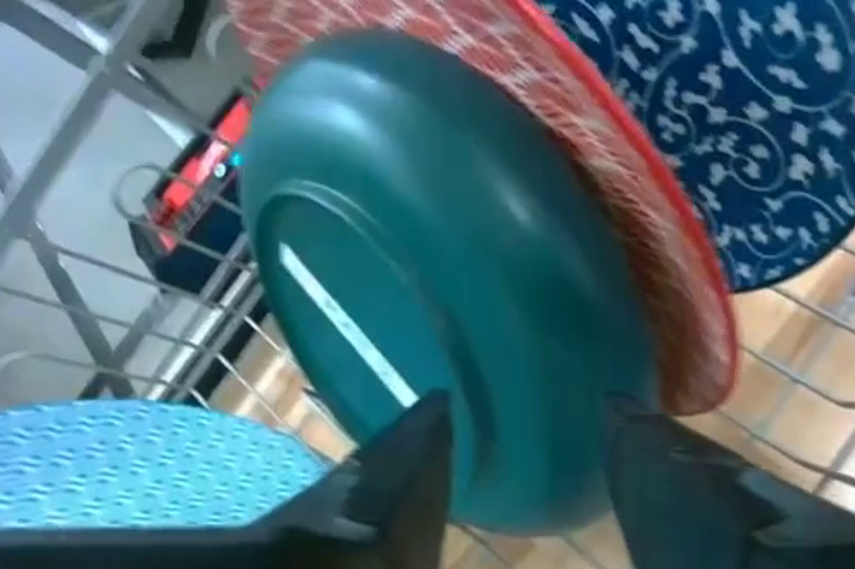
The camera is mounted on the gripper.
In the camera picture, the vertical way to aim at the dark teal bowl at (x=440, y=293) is up.
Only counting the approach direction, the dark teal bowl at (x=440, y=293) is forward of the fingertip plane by 0.038 m.
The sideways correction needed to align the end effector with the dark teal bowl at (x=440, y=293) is 0.020 m to the left.
